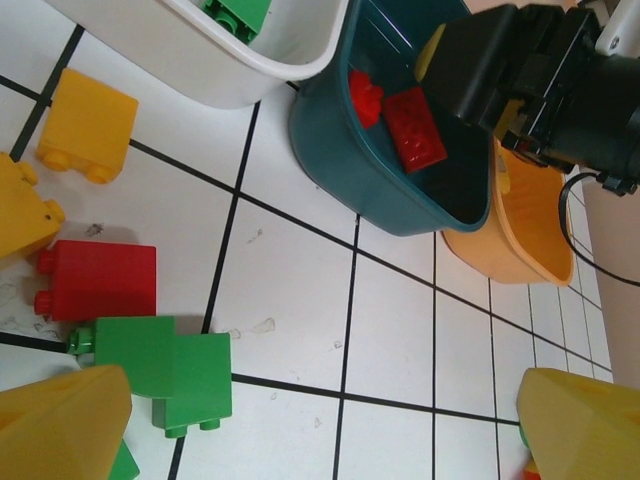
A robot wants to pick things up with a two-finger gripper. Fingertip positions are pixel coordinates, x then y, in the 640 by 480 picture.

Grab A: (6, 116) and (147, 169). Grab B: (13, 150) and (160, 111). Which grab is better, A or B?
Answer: A

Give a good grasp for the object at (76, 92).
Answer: [[15, 108], [146, 155]]

